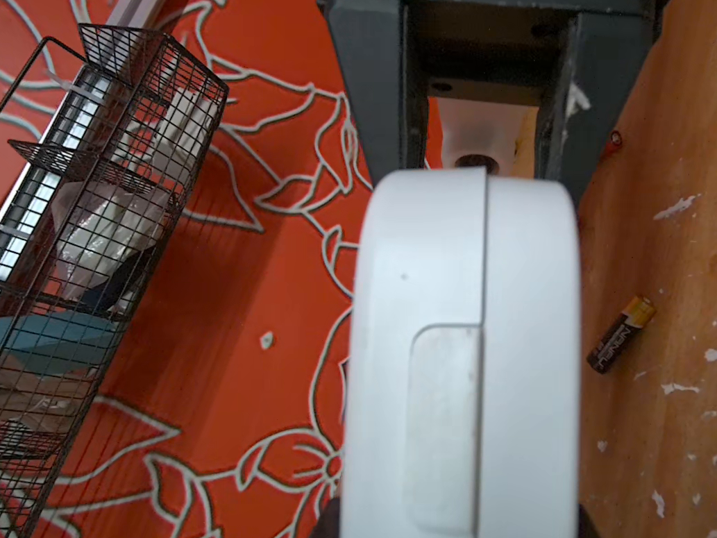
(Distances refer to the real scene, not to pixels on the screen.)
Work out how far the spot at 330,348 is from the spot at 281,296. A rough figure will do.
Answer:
0.09 m
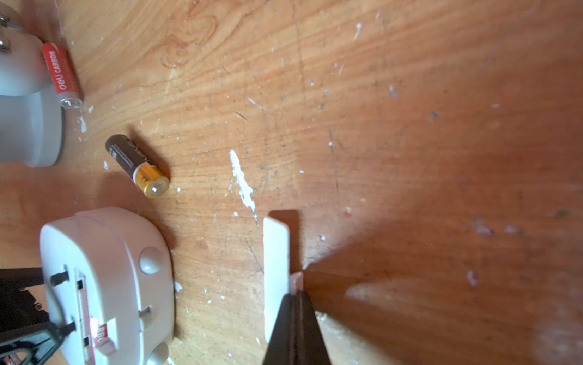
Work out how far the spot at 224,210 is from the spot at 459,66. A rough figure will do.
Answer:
0.11 m
